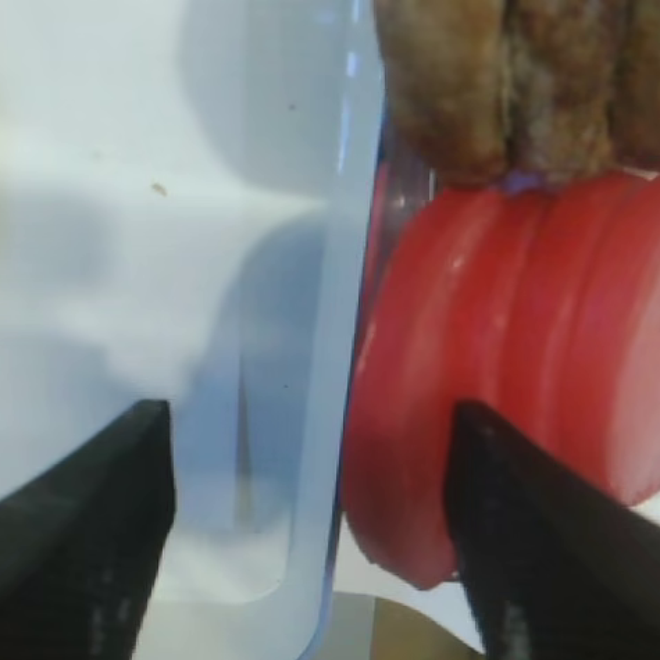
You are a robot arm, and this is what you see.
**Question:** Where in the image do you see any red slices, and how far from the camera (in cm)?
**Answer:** (546, 349), 12.3 centimeters

